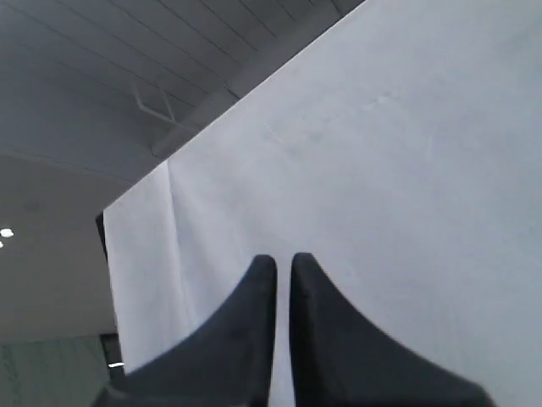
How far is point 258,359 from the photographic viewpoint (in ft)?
0.215

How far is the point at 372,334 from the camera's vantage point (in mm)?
74

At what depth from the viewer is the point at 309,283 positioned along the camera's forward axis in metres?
0.095

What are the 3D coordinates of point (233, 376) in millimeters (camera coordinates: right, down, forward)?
(-5, 26, 58)

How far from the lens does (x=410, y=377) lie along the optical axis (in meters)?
0.058

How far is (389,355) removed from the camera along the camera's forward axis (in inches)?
2.61

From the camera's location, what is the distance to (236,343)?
6.9cm

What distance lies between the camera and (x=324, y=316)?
80 millimetres

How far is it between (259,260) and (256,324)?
0.033 m

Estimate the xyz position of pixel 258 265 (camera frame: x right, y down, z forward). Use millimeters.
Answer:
(-3, 20, 106)

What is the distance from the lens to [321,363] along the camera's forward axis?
0.063 m

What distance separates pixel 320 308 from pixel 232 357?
0.025 meters

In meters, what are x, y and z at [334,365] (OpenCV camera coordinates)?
(0.010, 0.026, 0.062)

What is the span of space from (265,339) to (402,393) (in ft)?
0.091

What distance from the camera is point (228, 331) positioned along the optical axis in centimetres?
7.4
